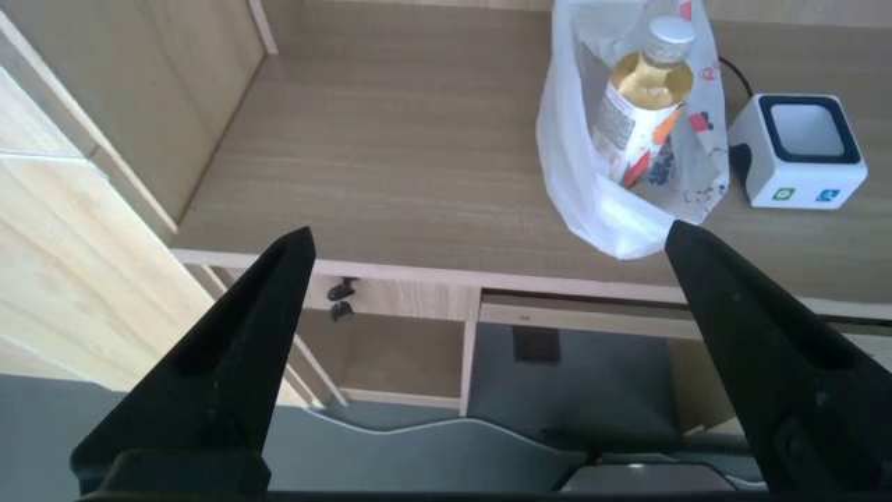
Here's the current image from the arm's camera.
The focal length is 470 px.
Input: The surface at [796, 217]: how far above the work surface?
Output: 0.0 inches
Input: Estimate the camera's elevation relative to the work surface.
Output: 15.2 inches
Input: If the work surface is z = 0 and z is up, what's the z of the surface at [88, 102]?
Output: 5.7 inches
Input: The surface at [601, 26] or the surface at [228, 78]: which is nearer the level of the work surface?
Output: the surface at [228, 78]
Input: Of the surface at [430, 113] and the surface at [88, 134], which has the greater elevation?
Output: the surface at [88, 134]
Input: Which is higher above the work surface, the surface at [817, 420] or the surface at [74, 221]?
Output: the surface at [817, 420]
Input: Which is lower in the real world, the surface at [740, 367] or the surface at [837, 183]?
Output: the surface at [837, 183]
